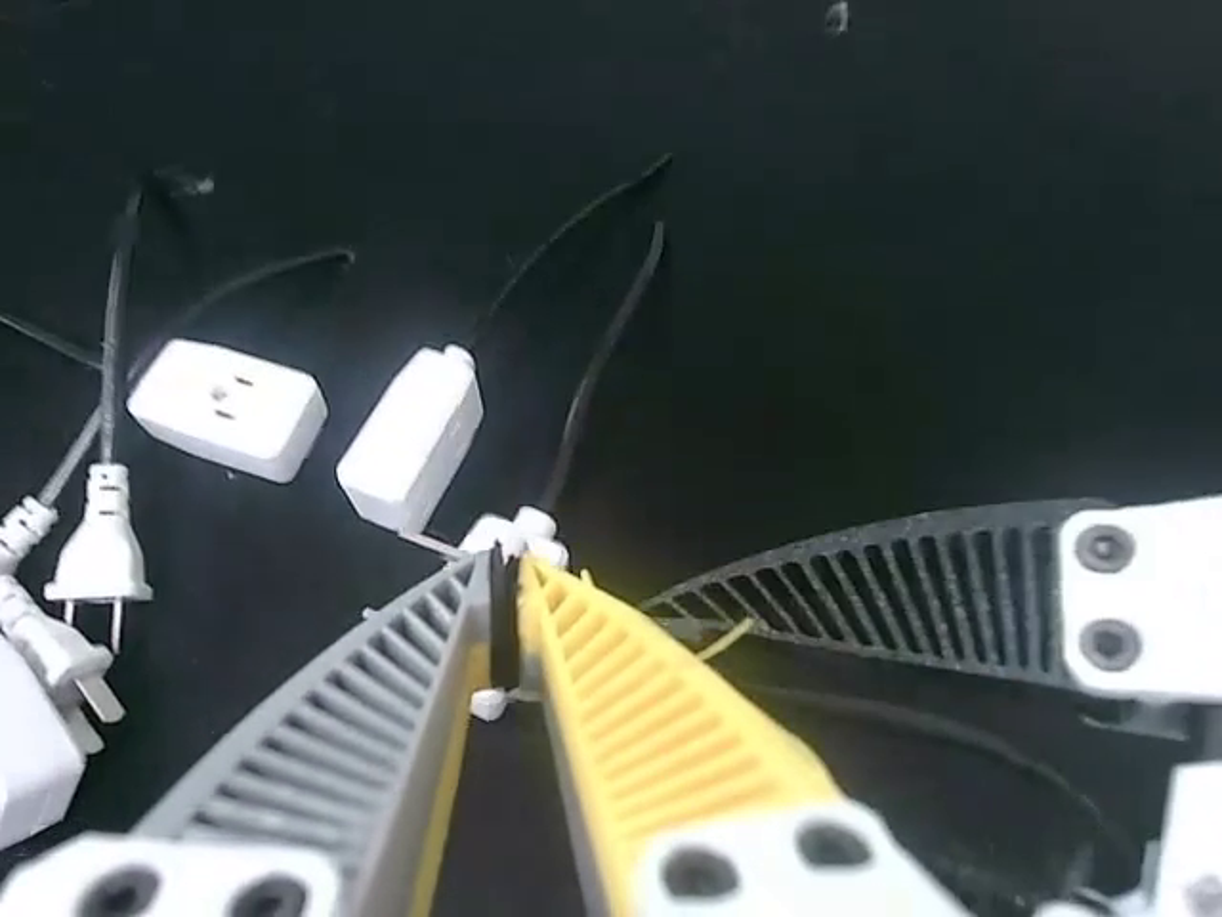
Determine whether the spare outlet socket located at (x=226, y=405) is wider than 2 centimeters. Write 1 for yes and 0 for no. 1
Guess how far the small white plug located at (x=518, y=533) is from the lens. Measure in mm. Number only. 241
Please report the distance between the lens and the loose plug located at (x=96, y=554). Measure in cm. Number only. 23.5
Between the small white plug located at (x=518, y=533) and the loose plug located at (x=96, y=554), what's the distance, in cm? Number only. 11.3
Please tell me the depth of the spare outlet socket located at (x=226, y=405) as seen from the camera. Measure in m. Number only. 0.253
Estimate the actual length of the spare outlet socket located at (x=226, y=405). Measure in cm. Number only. 5.3
